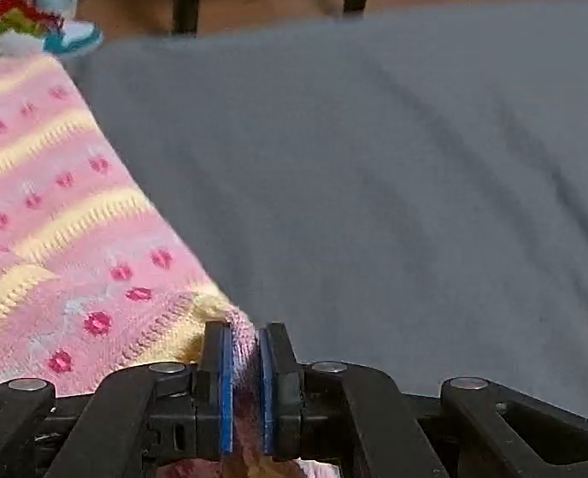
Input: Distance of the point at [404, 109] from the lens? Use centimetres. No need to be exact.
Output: 33 centimetres.
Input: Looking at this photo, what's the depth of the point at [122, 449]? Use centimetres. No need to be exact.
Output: Approximately 8 centimetres.
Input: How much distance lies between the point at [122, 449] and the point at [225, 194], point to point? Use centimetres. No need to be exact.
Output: About 21 centimetres, straight-line.
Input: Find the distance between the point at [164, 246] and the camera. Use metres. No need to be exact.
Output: Looks like 0.24 metres.
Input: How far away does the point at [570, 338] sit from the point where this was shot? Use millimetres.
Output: Depth: 252 millimetres.
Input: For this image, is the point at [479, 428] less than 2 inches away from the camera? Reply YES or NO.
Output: NO
